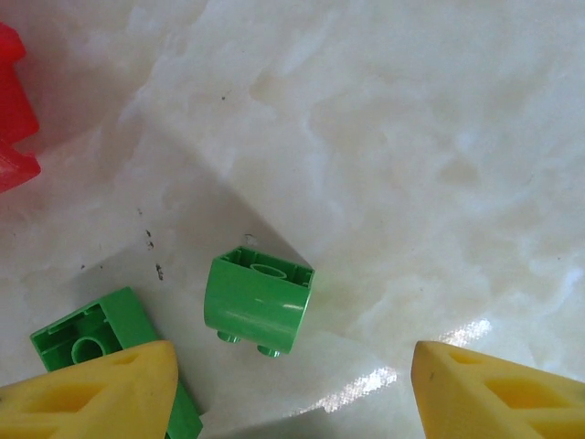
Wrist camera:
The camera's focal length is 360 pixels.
From the camera's view, which side of the green block @ x=111, y=325 faces away from the green lego @ x=257, y=292, right or left, so a sideways reach there won't hit the green lego @ x=257, y=292? left
Is pulling the green lego @ x=257, y=292 to the left in the photo a way to move it away from the green block @ x=111, y=325? no
